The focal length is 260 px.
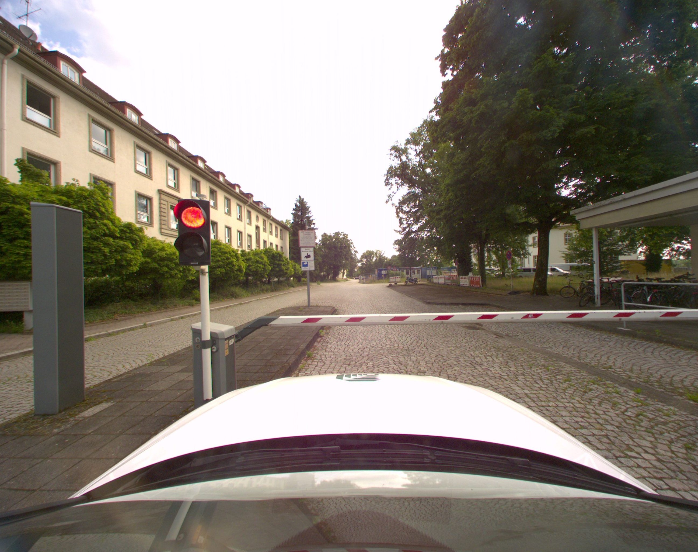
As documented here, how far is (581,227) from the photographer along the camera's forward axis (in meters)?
10.3

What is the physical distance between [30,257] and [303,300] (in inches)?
468

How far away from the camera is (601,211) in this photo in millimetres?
9325

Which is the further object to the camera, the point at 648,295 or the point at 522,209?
the point at 522,209

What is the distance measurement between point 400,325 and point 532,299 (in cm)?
899

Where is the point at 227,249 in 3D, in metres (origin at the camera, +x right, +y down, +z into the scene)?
(-9.27, -1.77, 19.11)

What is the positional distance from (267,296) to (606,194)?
23305mm

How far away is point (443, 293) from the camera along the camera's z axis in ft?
71.1

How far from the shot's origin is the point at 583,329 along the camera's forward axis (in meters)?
7.08

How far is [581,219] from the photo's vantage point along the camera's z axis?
33.8ft

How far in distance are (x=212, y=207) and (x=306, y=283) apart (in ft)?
166

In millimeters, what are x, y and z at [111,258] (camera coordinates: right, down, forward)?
(-9095, -606, 9794)

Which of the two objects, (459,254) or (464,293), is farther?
(459,254)

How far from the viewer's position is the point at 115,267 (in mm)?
10188

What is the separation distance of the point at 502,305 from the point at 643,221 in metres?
5.29

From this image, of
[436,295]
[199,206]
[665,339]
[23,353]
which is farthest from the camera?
[436,295]

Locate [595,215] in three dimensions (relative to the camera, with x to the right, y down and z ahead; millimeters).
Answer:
(8973, -2156, 9708)

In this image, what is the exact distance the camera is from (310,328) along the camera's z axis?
7054 millimetres

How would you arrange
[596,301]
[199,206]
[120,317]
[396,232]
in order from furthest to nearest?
[396,232]
[120,317]
[596,301]
[199,206]

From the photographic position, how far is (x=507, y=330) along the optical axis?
25.1 feet

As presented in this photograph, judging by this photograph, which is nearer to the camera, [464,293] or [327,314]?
[327,314]

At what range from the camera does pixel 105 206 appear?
9729 millimetres

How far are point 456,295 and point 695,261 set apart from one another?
35.5 feet
